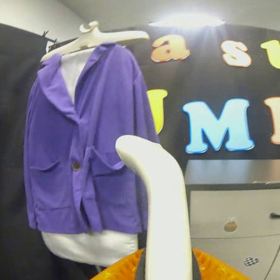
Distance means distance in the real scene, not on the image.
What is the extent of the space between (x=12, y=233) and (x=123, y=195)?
2.748 ft

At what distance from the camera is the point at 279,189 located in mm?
343

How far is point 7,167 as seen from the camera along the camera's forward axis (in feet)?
2.86

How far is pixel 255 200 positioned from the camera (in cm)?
35.8

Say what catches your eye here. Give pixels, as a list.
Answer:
- pale hanger [95,38]
- garment steamer [164,229]

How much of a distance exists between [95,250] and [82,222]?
0.10m

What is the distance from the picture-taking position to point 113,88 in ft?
1.55

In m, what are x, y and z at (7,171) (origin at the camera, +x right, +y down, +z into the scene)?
(-0.715, 0.154, 0.868)

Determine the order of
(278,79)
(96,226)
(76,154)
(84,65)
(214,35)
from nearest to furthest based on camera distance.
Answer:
1. (96,226)
2. (76,154)
3. (84,65)
4. (278,79)
5. (214,35)

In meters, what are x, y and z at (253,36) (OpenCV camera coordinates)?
(0.650, -0.778, 0.911)

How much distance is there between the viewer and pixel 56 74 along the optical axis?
52.8cm

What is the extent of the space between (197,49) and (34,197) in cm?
114.9

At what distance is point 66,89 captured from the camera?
1.693 feet

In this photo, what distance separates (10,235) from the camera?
756mm

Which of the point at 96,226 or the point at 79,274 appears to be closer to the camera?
the point at 96,226

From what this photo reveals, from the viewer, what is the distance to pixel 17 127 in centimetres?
97.7

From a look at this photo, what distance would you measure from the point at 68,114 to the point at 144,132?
0.20 m

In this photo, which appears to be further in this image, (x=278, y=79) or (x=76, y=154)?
(x=278, y=79)
